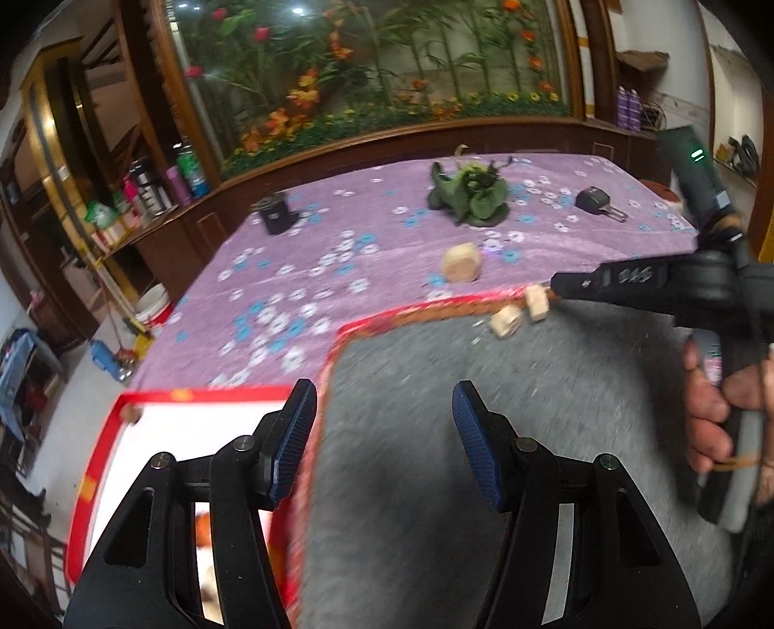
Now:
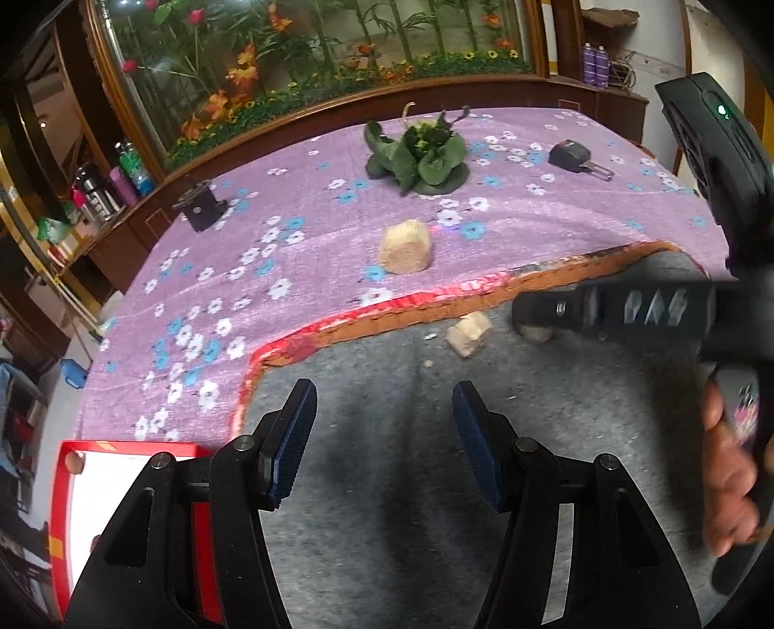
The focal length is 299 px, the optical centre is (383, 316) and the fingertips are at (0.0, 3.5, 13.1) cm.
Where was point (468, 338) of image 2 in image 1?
[505, 322]
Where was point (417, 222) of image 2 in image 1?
[470, 245]
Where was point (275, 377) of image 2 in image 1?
[359, 345]
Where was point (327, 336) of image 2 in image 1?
[402, 318]
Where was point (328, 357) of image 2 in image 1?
[402, 332]
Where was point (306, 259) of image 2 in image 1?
[380, 266]
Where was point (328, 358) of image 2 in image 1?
[402, 333]
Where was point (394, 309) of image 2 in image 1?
[452, 304]
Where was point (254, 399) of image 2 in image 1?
[339, 361]
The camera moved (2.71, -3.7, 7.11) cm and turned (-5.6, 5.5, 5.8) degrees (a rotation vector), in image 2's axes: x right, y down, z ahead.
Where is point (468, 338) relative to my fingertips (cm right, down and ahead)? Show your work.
Same point in image 1: (505, 322)
Lens distortion: small
Without the rotation = (505, 322) rotated by (5.6, -5.5, -5.8) degrees = (472, 282)
Shift in y = 282 − 338 = -56 px
Pixels from centre = 282 − 316 = -34 px
Depth = (focal length × move down − pixels from centre × move ahead) / shift = (299 × (-3.7) − (-34) × 7.11) / (-56) = (-1106.3 − (-241.74)) / (-56) = -864.56 / (-56) = 15.4 cm
Right of the camera ≈ 4.6 cm
Down from the camera ≈ 1.2 cm
Offset = (right, down, depth) − fingertips = (4.6, 1.2, 15.4) − (0.0, 3.5, 13.1) = (4.6, -2.3, 2.3) cm
Between the fingers? no
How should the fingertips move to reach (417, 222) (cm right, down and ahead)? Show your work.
Same point in image 1: (470, 245)
Lens distortion: too large to triangulate
Depth by eye ≈ 21.4 cm
Right of the camera ≈ 2.5 cm
Down from the camera ≈ -6.9 cm
Offset = (right, down, depth) − fingertips = (2.5, -6.9, 21.4) − (0.0, 3.5, 13.1) = (2.5, -10.4, 8.3) cm
Between the fingers? no
